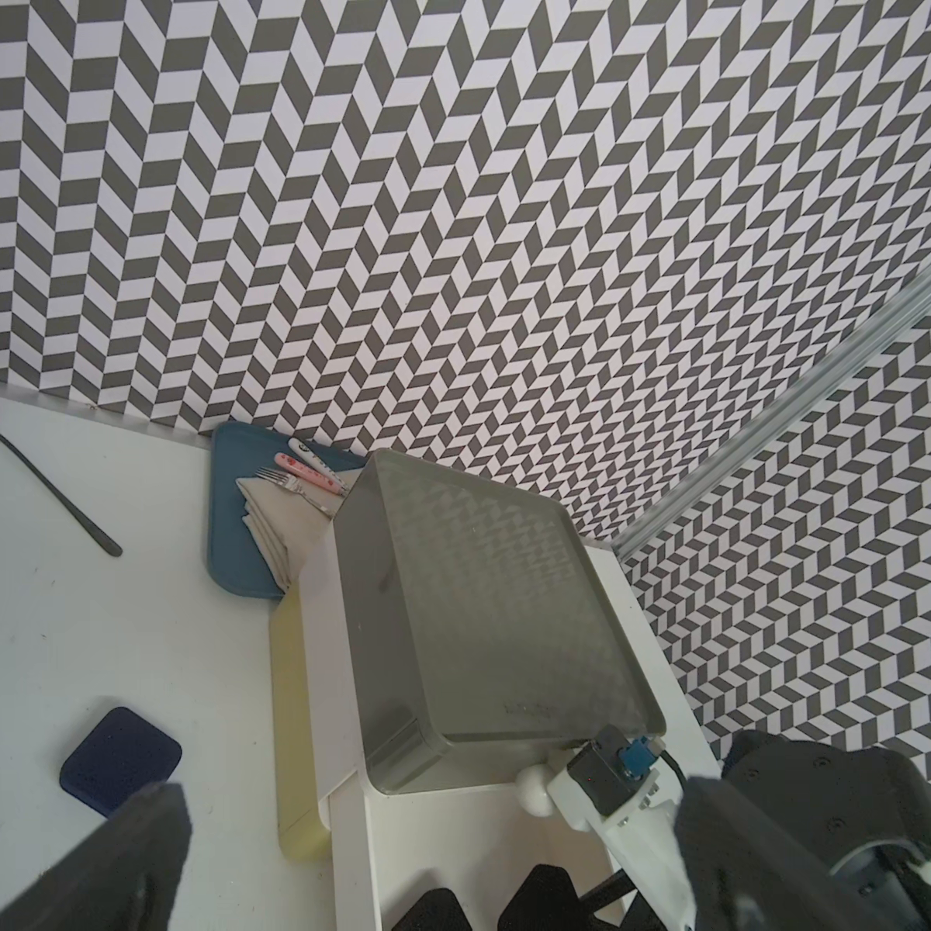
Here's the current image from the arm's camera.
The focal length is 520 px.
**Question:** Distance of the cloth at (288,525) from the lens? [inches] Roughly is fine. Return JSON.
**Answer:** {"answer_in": 21}

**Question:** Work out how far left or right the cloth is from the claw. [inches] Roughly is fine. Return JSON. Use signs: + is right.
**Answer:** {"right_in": -5}

